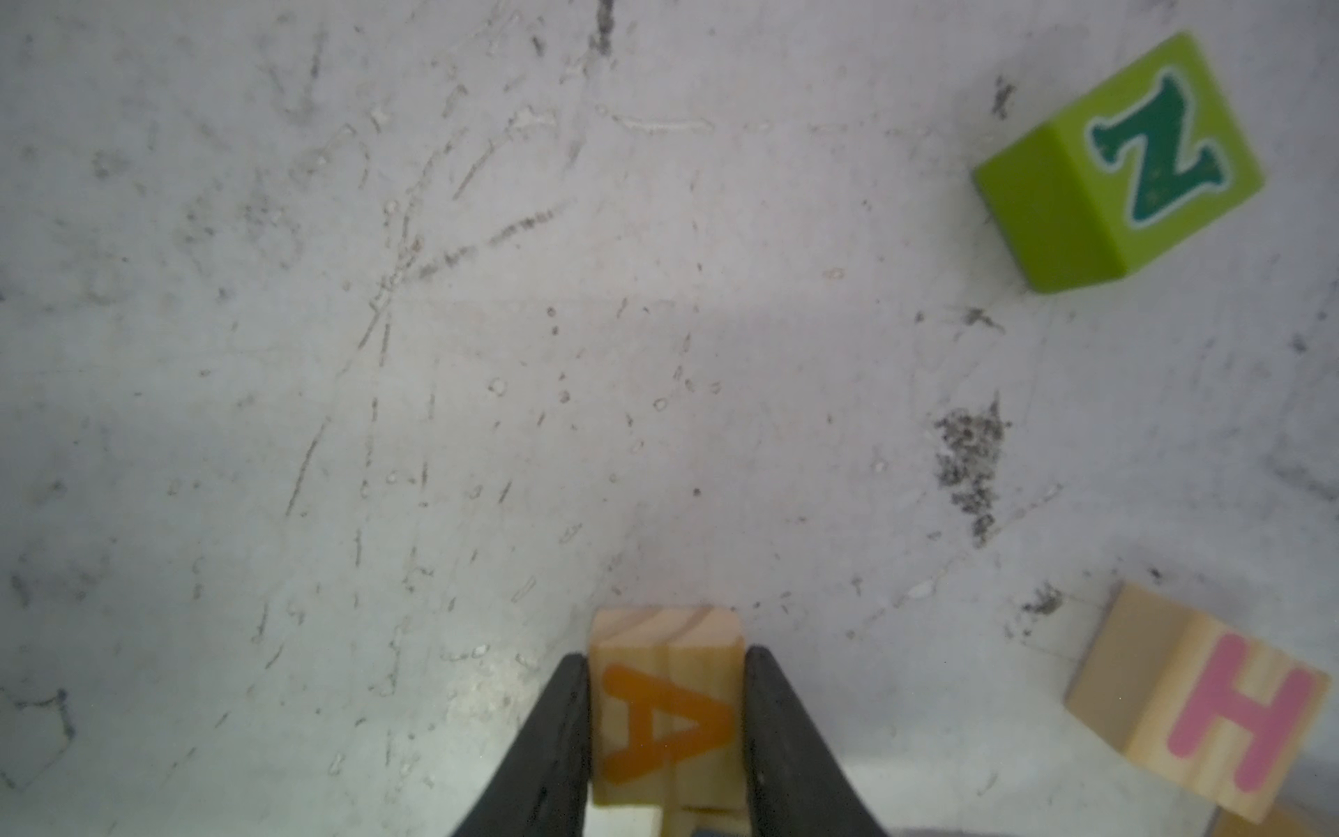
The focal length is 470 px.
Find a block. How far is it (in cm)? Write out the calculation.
Pixel: (1137, 164)
Edges: (1073, 102), (1169, 249)
Apparent size = √((1169 − 1073)² + (249 − 102)²) = 176 px
True size ≈ 2.9 cm
Depth = focal length × true size ÷ apparent size = 470 × 2.9 ÷ 176 = 7.7 cm
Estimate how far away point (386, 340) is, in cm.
10.1
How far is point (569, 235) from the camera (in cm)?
10.0
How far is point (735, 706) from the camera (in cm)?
8.7
